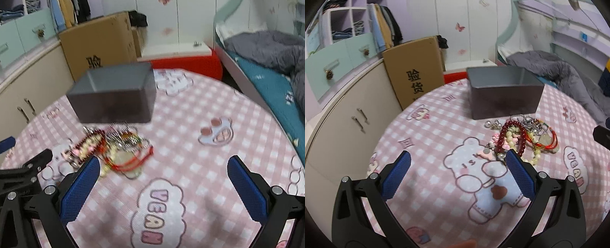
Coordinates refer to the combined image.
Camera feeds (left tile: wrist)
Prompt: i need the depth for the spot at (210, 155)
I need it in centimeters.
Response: Depth: 20.0 cm.

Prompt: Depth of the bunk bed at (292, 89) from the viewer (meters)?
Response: Roughly 0.669 m.

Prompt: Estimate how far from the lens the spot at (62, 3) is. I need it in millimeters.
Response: About 785 mm from the camera.

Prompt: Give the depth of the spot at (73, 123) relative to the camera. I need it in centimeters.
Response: Looks like 29.3 cm.

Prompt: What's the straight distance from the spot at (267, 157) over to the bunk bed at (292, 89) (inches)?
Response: roughly 34.8 in

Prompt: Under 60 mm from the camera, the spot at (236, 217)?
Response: nope

